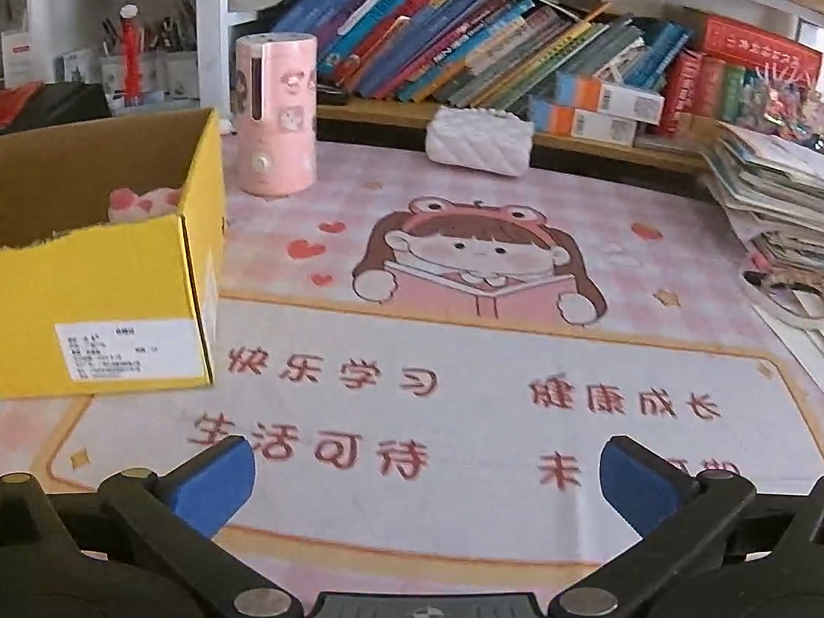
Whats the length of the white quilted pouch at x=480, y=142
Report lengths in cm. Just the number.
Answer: 12.6
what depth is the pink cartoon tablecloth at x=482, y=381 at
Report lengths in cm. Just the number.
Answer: 35.3
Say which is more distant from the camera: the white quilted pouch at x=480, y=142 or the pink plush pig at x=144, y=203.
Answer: white quilted pouch
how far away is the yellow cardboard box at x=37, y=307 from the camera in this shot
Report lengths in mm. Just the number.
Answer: 257
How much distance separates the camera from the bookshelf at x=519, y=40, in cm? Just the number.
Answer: 69.0
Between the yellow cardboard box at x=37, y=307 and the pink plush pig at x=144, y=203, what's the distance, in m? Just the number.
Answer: 0.135
